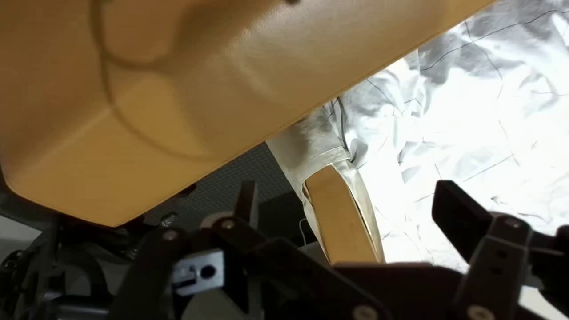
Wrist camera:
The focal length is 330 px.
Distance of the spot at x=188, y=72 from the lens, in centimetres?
Looks like 23.6 cm.
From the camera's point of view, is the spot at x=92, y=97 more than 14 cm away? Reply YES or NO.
YES
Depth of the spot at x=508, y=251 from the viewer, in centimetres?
It's roughly 9.3 cm from the lens.
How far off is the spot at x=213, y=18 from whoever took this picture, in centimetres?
It's about 21.6 cm away.
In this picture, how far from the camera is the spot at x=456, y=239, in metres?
Roughly 0.140 m from the viewpoint.
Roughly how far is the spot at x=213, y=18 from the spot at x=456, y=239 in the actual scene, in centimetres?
Straight line: 19.3 cm.
